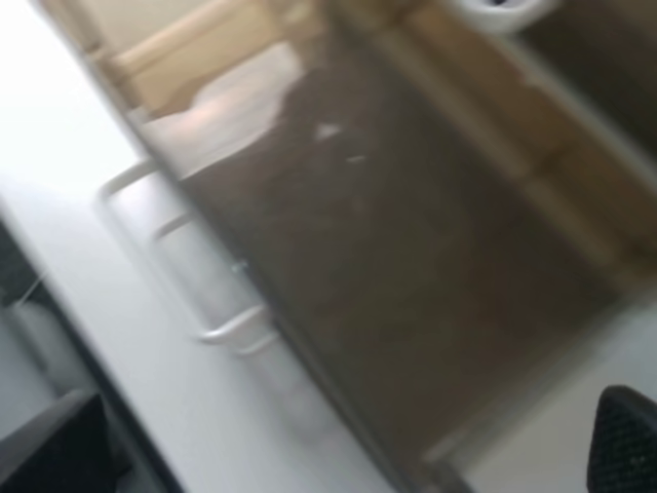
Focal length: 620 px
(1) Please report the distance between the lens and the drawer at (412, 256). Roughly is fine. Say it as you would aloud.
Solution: Four hundred forty-three millimetres.
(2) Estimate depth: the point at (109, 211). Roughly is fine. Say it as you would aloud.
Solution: Four hundred fifty-two millimetres.
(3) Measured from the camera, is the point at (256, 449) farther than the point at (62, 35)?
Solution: No.
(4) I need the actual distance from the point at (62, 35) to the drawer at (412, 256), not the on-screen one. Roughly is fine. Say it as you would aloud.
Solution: Three hundred seventeen millimetres.
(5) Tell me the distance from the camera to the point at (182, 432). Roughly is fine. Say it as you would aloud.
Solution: Four hundred nine millimetres.
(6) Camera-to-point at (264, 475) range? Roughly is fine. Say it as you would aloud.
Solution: Four hundred one millimetres.
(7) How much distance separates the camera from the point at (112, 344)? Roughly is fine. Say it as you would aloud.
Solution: Four hundred twenty-four millimetres.
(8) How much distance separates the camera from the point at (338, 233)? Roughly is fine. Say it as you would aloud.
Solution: Four hundred fifty millimetres.
